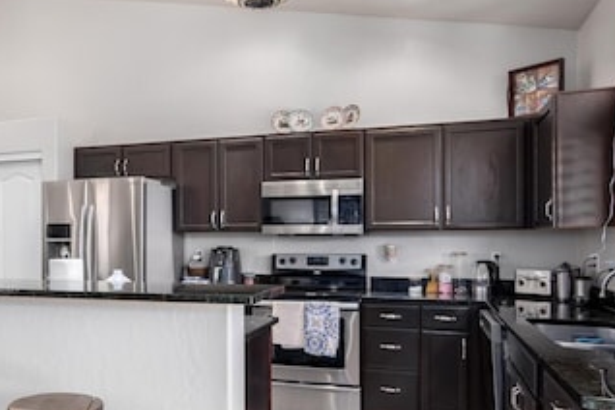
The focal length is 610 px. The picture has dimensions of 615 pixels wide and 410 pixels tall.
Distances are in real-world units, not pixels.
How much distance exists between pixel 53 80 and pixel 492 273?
13.8ft

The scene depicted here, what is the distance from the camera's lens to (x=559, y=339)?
3.30m

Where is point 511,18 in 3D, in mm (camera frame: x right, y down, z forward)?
(1400, -1309, 4741)

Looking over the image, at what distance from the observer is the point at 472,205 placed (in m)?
4.63

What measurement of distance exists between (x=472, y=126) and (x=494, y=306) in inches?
53.2

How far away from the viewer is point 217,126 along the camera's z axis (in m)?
5.28

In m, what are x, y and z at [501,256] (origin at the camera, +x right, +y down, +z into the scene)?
(1.41, 0.39, 4.86)

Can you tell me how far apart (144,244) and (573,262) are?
3.10 m

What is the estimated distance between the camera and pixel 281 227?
479cm

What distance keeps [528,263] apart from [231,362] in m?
3.17

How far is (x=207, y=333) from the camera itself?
2.30 m

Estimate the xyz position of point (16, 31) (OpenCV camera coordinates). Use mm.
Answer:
(-2837, -1693, 5718)

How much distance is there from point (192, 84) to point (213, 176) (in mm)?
938

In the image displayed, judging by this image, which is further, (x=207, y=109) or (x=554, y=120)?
(x=207, y=109)

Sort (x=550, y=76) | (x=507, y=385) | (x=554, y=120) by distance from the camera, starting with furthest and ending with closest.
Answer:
(x=550, y=76)
(x=554, y=120)
(x=507, y=385)

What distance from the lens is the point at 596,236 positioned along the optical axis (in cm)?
428

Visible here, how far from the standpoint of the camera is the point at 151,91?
17.8ft

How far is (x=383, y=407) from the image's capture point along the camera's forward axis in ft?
14.3

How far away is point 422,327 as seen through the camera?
4.34 m

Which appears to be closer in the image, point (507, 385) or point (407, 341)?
point (507, 385)

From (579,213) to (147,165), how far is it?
10.4 feet

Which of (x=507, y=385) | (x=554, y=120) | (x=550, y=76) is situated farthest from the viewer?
(x=550, y=76)

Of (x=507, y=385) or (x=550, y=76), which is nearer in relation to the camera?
(x=507, y=385)
